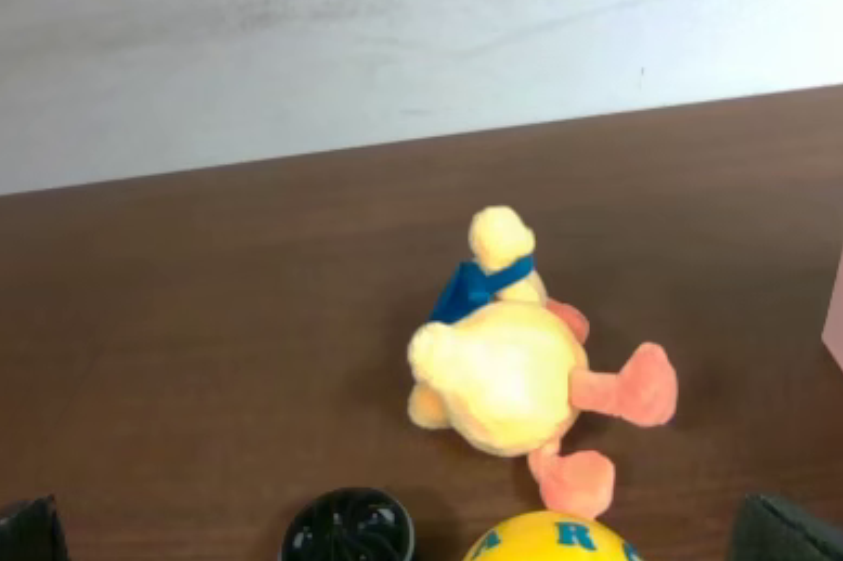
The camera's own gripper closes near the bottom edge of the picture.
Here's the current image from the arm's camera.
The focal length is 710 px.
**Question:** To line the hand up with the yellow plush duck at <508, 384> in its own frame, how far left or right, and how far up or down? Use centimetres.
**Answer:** right by 4.3 centimetres, then down by 8.9 centimetres

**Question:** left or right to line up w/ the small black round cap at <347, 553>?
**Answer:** left

